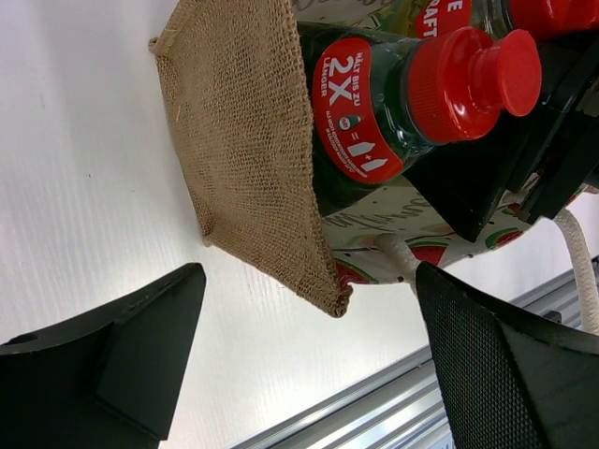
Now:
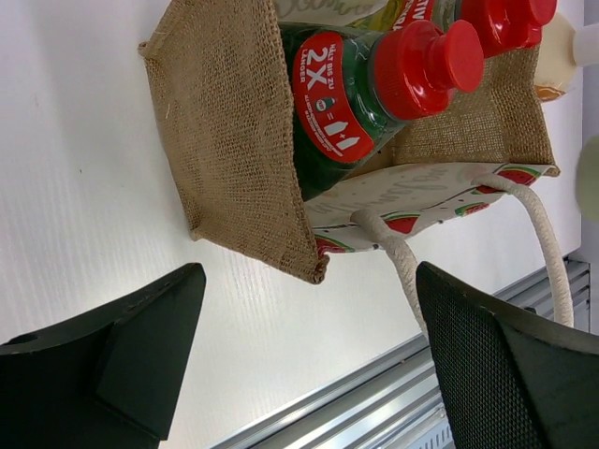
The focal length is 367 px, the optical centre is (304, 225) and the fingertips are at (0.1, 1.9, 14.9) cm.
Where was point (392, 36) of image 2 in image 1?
[431, 45]
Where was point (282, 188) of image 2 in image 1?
[299, 209]
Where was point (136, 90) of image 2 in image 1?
[146, 89]
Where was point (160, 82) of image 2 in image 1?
[171, 81]
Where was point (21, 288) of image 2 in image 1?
[28, 293]
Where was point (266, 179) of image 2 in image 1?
[282, 195]
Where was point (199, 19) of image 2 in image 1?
[211, 16]
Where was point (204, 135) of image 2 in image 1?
[215, 142]
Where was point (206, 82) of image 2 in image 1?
[217, 87]
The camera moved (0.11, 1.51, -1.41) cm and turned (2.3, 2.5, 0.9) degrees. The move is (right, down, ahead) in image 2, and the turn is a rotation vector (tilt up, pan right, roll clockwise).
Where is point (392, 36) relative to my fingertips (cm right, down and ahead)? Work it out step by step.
Match in image 1: (431, 45)
Lens distortion: small
Corrected for the turn = (431, 45) rotated by (-2.3, -2.5, -0.9) degrees = (409, 63)
Shift in y = 63 - 36 = 27 px
Pixels from centre = 63 - 225 = -162 px
Depth = (focal length * move down - pixels from centre * move ahead) / shift = (367 * 1.51 - (-162) * (-1.41)) / 27 = (554.17 - 228.42) / 27 = 325.75 / 27 = 12.1 cm
Right of the camera = (x - centre x) * depth / focal length = (392 - 304) * 12.1 / 367 = 2.9 cm
Down from the camera = (y - centre y) * depth / focal length = (36 - 225) * 12.1 / 367 = -6.2 cm
Offset = (right, down, depth) - fingertips = (2.9, -6.2, 12.1) - (0.1, 1.9, 14.9) = (2.8, -8.1, -2.8) cm
Would closing now pinch that exact spot? no
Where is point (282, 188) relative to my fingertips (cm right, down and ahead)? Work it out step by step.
Match in image 1: (299, 209)
Lens distortion: small
Corrected for the turn = (299, 209) rotated by (-2.3, -2.5, -0.9) degrees = (283, 224)
Shift in y = 224 - 188 = 36 px
Pixels from centre = 224 - 225 = -1 px
Depth = (focal length * move down - pixels from centre * move ahead) / shift = (367 * 1.51 - (-1) * (-1.41)) / 36 = (554.17 - 1.41) / 36 = 552.76 / 36 = 15.4 cm
Right of the camera = (x - centre x) * depth / focal length = (282 - 304) * 15.4 / 367 = -0.9 cm
Down from the camera = (y - centre y) * depth / focal length = (188 - 225) * 15.4 / 367 = -1.6 cm
Offset = (right, down, depth) - fingertips = (-0.9, -1.6, 15.4) - (0.1, 1.9, 14.9) = (-1.0, -3.5, 0.5) cm
Would closing now pinch that exact spot? no
